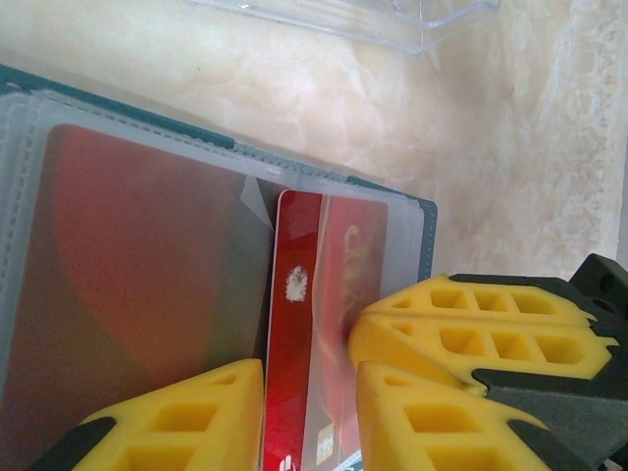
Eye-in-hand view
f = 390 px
Q1. I wonder if the point at column 277, row 337 is further away from the camera than the point at column 31, row 162. Return a boolean.
A1. True

Q2. Give a pixel on a red credit card, and its distance along the optical axis in cm.
A2. column 294, row 294, 10.1 centimeters

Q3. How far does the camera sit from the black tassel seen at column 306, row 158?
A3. I don't see any black tassel in this image.

